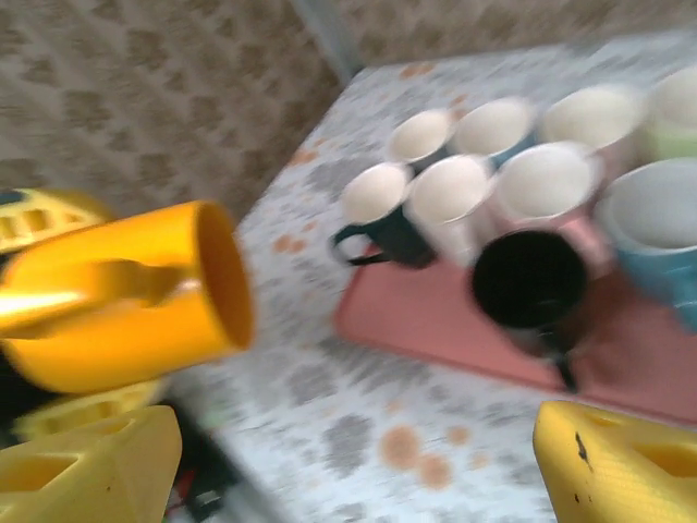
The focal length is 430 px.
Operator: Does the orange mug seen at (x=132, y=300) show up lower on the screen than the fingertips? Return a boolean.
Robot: False.
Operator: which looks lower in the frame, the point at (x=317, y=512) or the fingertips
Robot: The point at (x=317, y=512) is lower in the frame.
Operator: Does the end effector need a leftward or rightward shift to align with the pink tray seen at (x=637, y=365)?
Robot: From what I can see, right.
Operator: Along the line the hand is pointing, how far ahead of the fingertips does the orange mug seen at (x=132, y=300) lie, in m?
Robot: 0.070 m.
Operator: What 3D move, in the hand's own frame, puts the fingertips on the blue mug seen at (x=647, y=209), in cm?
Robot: The TCP reaches the blue mug seen at (x=647, y=209) after a tool-frame translation of 23.3 cm to the right, 3.1 cm down and 24.4 cm forward.
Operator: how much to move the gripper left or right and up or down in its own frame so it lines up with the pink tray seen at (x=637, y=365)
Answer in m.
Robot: You'd move 0.229 m to the right and 0.146 m down.
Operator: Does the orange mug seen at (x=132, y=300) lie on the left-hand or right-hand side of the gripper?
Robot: Left, as far as I can tell.
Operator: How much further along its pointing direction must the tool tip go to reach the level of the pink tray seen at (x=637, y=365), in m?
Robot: 0.198 m.
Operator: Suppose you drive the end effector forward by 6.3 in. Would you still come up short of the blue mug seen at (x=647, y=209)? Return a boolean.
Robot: true
